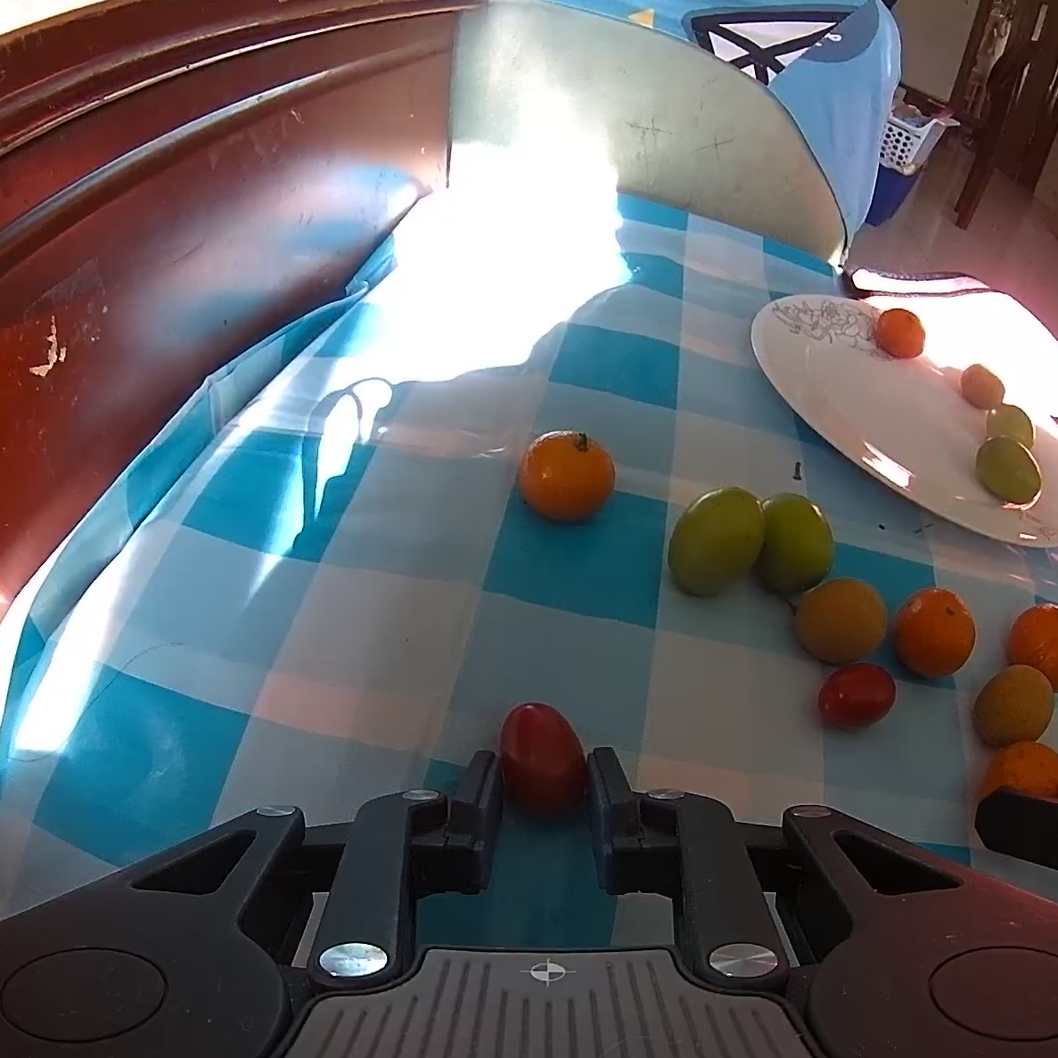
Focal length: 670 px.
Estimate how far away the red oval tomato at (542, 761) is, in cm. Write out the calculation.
True size ~ 2.7 cm
Edges: (532, 702), (553, 816)
Size in pixels = sqrt((553 - 532)**2 + (816 - 702)**2) = 116 px
Depth = focal length * true size / size in pixels = 670 * 2.7 / 116 = 15.6 cm
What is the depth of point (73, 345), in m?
0.154
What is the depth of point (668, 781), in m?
0.177
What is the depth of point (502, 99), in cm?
38.1
